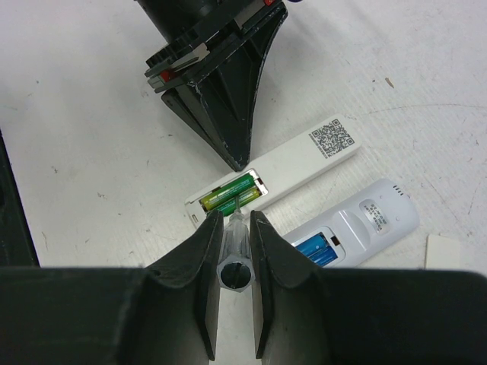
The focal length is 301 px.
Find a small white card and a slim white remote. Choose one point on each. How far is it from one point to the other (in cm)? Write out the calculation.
Small white card: pixel (457, 252), depth ≈ 22.6 cm
Slim white remote: pixel (301, 163), depth ≈ 23.5 cm
Gap in the image plane ≈ 13.6 cm
Depth gap = 23.5 - 22.6 = 0.9 cm
Total distance = sqrt(gap in the image plane^2 + depth gap^2) = sqrt(13.6^2 + 0.9^2) = 13.6 cm
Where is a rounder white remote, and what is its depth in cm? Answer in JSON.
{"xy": [381, 220], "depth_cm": 21.7}
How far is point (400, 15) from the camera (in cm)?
30.1
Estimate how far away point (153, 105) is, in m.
0.284
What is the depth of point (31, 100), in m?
0.294
